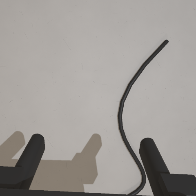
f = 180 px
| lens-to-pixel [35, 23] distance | 10.8 inches. |
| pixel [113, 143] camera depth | 12.0 inches. |
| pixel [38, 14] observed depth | 10.8 inches. |
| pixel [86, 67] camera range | 11.5 inches. |
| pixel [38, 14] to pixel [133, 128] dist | 9.7 inches. |
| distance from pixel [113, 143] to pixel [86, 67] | 5.4 inches. |
